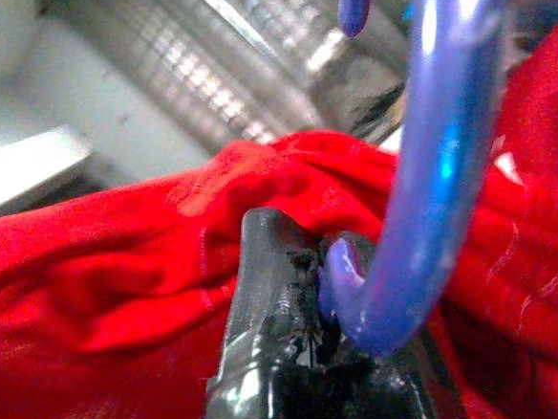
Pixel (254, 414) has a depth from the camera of 5 centimetres.
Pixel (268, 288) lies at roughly 6 centimetres from the camera.
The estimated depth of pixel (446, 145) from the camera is 4 centimetres.
